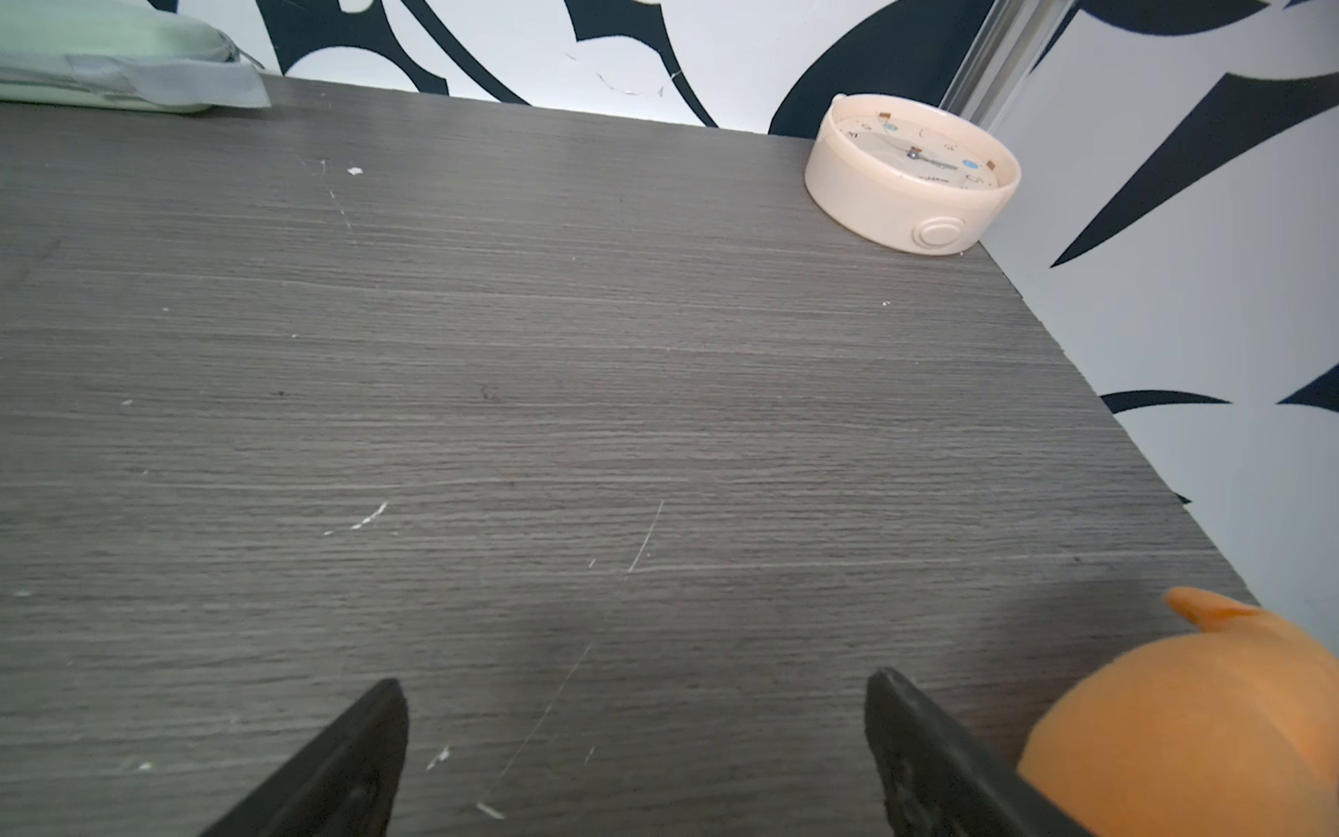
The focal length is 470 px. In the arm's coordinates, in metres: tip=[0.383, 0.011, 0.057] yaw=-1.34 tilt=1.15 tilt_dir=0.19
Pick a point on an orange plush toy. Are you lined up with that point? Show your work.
Orange plush toy: at (1194, 723)
Where the gripper would land, going straight down: (634, 720)
Gap right in the image ≈ 0.116 m
Gap up in the image ≈ -0.007 m
Image right, in the arm's axes = (cos(yaw), sin(yaw)) = (cos(-1.34), sin(-1.34)) = (0.229, -0.973)
Image up, in the arm's axes = (-sin(yaw), cos(yaw)) = (0.973, 0.229)
Move = gap right · image right + gap up · image up = 0.116 · (0.229, -0.973) + (-0.007) · (0.973, 0.229) = (0.020, -0.114) m
Goal = tip + move = (0.383, 0.011) + (0.020, -0.114) = (0.403, -0.103) m
Length of the move = √(0.020² + (-0.114)²) = 0.116 m
Lined up (within 0.02 m)? 0.116 ≥ 0.02, so no
